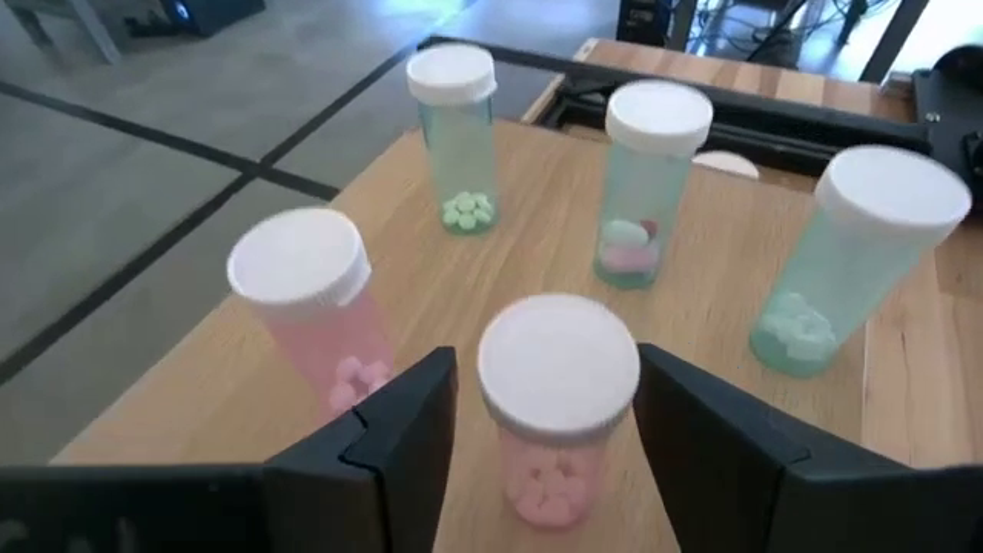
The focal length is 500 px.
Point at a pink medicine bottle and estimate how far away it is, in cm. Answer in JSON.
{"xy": [298, 268], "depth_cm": 9.6}
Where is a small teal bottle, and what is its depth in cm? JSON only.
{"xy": [452, 69], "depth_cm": 14.6}
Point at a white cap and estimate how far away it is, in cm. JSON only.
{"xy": [558, 351], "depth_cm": 8.7}
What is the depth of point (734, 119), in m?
0.464
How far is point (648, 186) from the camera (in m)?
0.138
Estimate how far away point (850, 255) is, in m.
0.112
